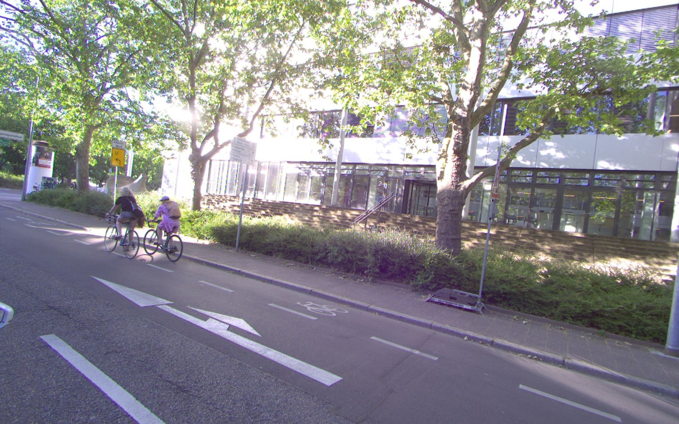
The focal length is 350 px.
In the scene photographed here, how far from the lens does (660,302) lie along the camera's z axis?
260 inches

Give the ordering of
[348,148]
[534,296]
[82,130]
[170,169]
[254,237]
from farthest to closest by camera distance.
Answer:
[170,169] > [348,148] > [82,130] > [254,237] > [534,296]

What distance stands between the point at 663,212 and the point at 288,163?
23.2 meters

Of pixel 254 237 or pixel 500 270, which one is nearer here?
pixel 500 270

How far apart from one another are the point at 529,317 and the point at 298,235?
21.8 feet

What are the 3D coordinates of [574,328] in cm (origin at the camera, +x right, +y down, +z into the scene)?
(442, 195, 662)

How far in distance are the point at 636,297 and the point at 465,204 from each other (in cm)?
375

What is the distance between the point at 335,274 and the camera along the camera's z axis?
9445 mm

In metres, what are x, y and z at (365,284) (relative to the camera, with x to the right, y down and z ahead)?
(0.60, 1.49, 8.62)

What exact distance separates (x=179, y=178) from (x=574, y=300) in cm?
2888

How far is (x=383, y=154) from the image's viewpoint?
23188 millimetres

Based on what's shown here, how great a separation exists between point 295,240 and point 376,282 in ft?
10.5

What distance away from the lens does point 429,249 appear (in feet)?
29.9

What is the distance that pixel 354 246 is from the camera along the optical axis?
9.81m

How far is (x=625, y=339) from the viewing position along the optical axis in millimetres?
6218

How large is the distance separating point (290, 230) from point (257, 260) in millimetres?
1593

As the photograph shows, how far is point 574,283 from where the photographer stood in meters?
7.34

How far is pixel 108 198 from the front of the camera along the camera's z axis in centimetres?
1615

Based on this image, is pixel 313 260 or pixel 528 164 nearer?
pixel 313 260

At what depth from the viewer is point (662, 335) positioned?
6.06 meters

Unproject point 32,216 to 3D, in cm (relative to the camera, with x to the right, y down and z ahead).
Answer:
(-1397, -22, 1579)

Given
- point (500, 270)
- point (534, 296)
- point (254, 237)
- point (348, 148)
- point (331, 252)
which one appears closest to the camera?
point (534, 296)
